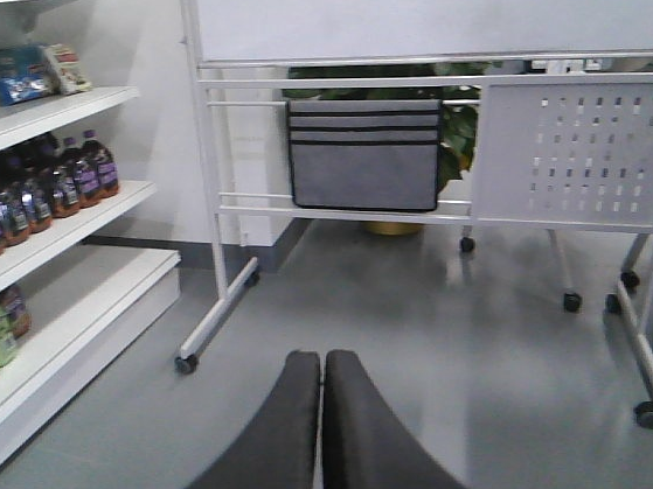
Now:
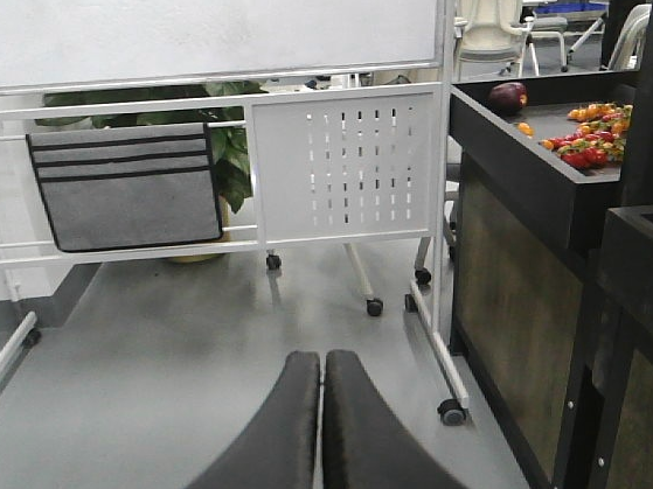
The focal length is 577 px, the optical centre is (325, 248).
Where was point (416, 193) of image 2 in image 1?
[647, 186]
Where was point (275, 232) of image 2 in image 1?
[488, 210]
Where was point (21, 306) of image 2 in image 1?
[247, 251]
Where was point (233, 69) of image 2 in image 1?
[479, 50]
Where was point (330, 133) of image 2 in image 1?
[563, 117]
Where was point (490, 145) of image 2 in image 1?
out of view
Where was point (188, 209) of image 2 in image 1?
[411, 179]
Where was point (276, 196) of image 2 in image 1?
[496, 176]
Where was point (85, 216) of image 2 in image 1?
[321, 176]
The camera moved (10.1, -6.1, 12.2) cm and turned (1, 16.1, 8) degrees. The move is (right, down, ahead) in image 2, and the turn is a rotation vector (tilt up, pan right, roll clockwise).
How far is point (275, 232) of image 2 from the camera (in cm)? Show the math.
Match in image 1: (488, 210)
Lens distortion: small
Without the rotation = (488, 210) rotated by (-1, -16.1, -8) degrees = (316, 211)
Disparity in x = 316 - 275 = 41 px
Pixels from centre = 316 - 325 = -9 px
Depth = (focal length * move right - pixels from centre * move ahead) / disparity = (577 * 10.1 - (-9) * 12.2) / 41 = (5827.7 - (-109.8)) / 41 = 5937.5 / 41 = 144.8 cm
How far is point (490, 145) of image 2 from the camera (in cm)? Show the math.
Match in image 1: out of view, so can't triangulate
Depth ~ 106.7 cm
